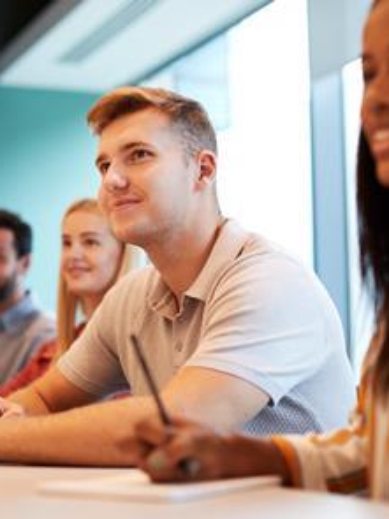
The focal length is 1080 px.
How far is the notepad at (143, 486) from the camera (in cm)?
127.9
